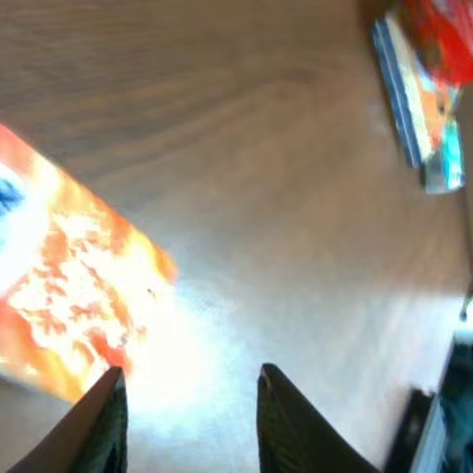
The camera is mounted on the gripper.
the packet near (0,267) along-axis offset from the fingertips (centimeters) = 1.7
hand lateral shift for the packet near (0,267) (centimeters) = 4.6 left
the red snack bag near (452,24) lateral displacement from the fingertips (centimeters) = 20.8 right
